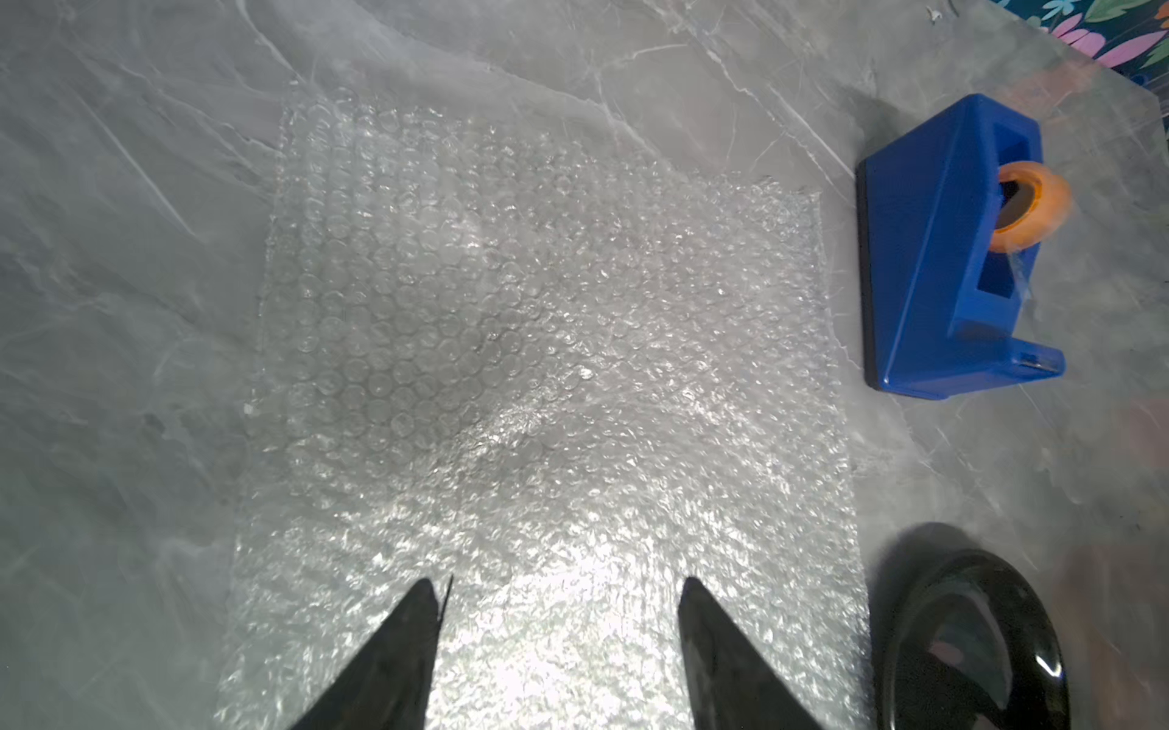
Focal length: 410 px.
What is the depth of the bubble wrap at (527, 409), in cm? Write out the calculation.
Real size ≈ 29.9 cm
Opposite edges: (247, 410), (838, 408)
Size in the image = √((838 - 247)² + (410 - 408)²) = 591 px
Distance from the camera = focal length · real size / size in the image = 410 · 29.9 / 591 = 20.7 cm
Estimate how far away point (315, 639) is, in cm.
15.2
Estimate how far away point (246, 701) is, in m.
0.144
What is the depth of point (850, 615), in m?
0.225
